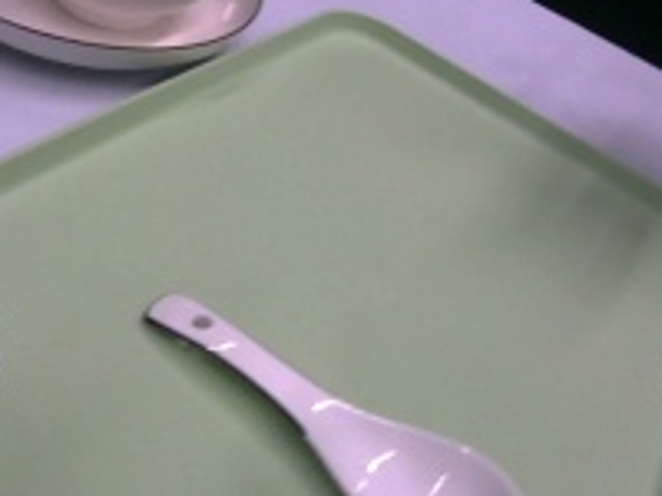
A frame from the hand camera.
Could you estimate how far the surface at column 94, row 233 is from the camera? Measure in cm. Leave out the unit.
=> 26.4
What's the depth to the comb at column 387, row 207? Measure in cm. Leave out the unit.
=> Not in this picture
